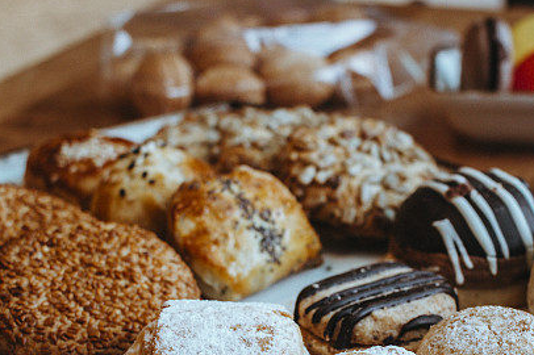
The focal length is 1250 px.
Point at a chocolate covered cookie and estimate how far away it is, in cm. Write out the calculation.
Position in the image: (372, 308)
Edge pixels: (296, 320), (455, 293)
Apparent span = √((455 − 296)² + (320 − 293)²) = 161 px
True span ≈ 4.9 cm
Depth = focal length × true span / apparent span = 1250 × 4.9 / 161 = 38.0 cm
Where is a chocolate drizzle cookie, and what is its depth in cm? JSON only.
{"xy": [472, 228], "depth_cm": 40.9}
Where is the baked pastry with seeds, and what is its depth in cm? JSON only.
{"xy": [78, 295], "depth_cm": 37.1}
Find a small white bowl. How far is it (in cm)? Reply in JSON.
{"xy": [529, 116], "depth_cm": 52.9}
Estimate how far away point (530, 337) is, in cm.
34.6
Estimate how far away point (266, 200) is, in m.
0.435
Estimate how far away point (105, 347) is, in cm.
36.0
